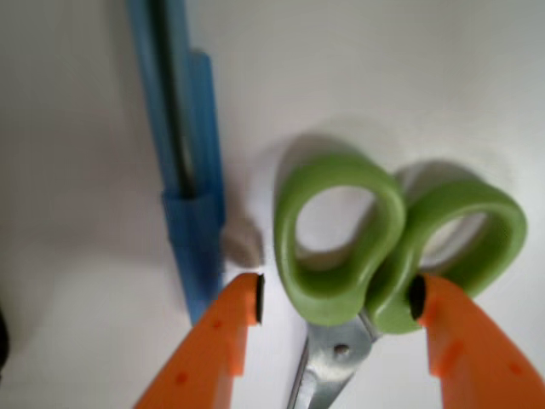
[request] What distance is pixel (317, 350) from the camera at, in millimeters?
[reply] 80
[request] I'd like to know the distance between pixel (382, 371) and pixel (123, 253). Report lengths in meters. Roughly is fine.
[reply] 0.08
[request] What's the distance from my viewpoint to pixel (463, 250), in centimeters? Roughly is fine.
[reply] 7
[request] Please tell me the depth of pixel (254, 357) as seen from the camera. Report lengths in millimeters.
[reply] 89
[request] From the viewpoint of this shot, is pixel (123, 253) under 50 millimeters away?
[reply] No.
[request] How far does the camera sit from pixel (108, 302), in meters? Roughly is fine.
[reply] 0.08
